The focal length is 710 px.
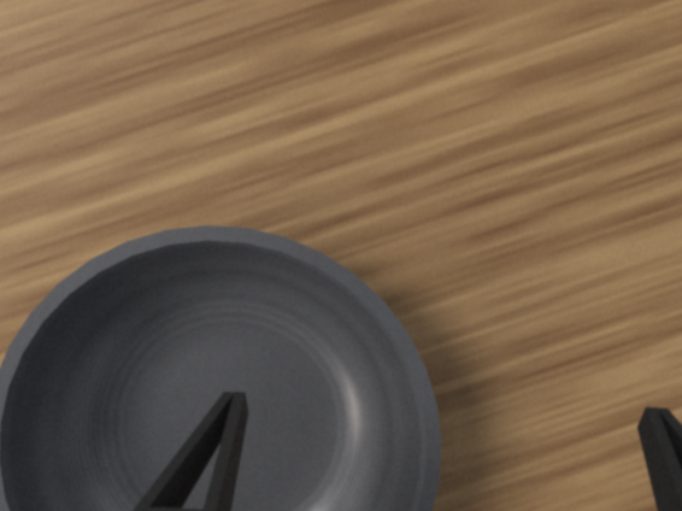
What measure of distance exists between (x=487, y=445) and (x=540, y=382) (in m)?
0.019

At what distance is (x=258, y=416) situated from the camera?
16.2cm

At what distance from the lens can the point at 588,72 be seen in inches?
6.37

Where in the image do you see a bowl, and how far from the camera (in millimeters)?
(163,370), 162 millimeters

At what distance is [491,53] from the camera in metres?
0.162

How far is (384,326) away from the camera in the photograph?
5.57 inches

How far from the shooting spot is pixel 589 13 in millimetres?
161

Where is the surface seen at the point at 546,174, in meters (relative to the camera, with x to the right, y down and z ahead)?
(0.048, -0.019, 0.163)

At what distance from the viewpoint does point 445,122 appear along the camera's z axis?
0.163 m

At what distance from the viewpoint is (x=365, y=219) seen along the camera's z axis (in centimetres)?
16.4

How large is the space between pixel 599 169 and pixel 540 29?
0.035m

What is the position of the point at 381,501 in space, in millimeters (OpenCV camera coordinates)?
(9, 54, 153)

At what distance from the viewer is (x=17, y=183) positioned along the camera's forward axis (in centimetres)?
16.4

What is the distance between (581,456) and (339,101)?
10.1 cm
